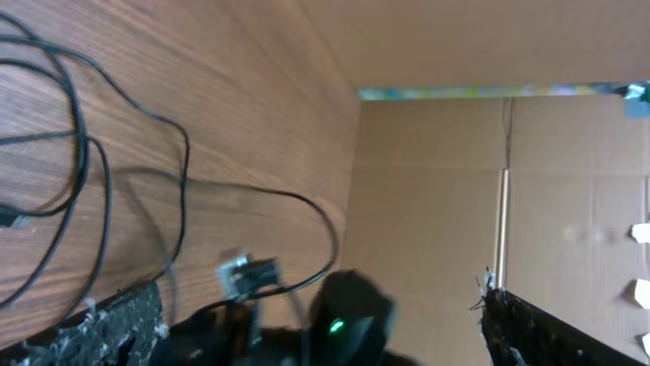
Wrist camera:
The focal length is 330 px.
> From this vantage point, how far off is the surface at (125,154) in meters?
0.355 meters, roughly.
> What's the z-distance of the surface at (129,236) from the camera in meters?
Somewhere near 0.366 meters.
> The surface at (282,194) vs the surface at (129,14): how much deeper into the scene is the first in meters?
by 0.319 meters
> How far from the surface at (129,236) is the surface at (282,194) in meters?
Roughly 0.331 meters in a straight line.
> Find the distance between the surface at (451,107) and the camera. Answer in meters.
The camera is 0.987 meters from the surface at (451,107).
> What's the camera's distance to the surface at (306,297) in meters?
The depth is 0.797 meters.
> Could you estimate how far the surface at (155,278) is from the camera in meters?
Roughly 0.400 meters from the viewpoint.
